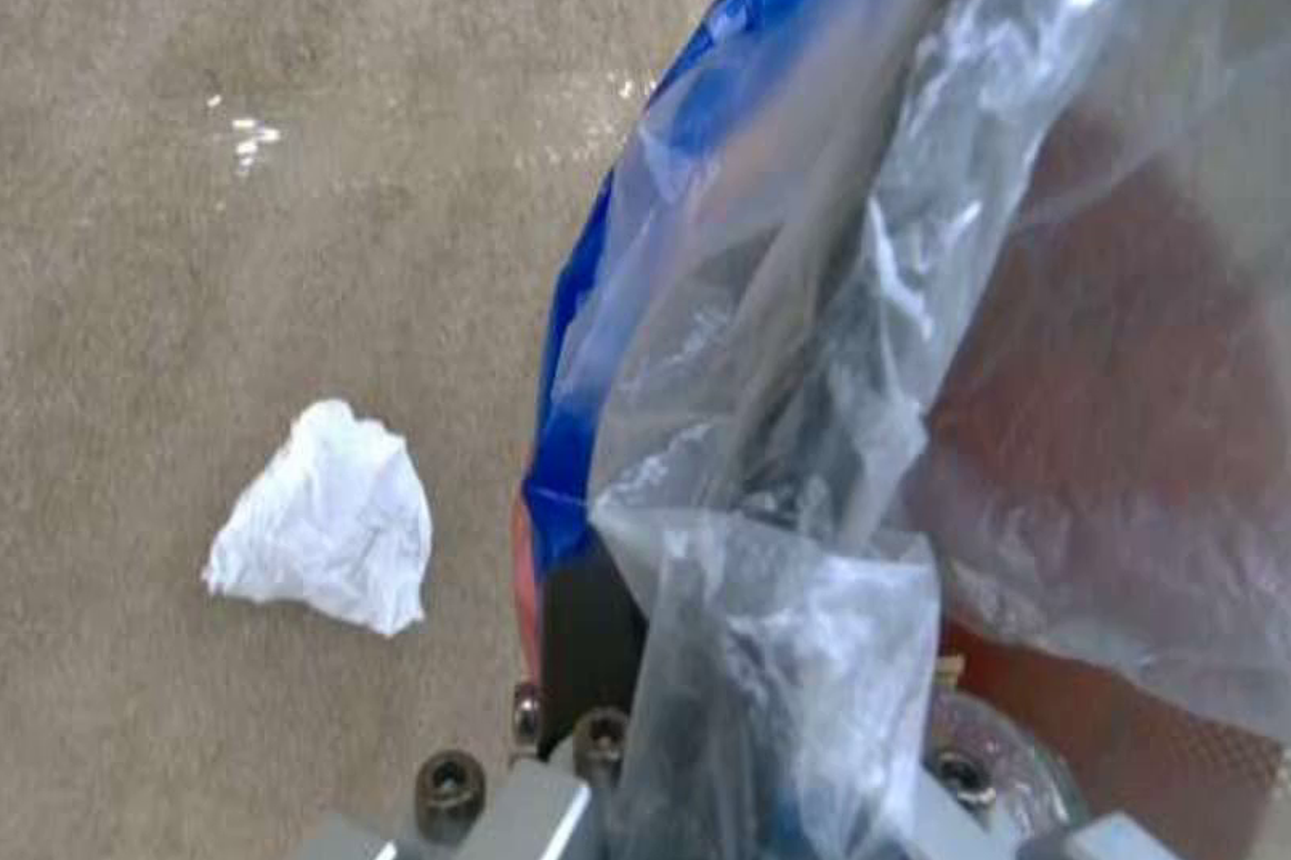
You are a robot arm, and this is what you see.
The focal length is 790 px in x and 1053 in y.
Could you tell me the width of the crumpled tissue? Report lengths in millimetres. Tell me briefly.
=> I'd say 98 millimeters.
